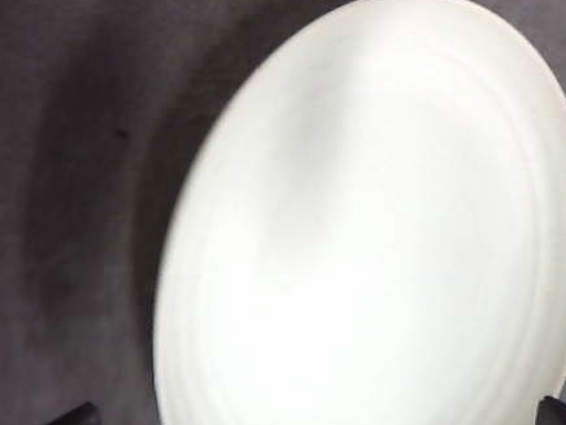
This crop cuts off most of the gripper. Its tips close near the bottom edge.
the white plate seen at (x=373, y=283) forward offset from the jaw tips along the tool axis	10.5 cm
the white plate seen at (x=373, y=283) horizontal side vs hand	right
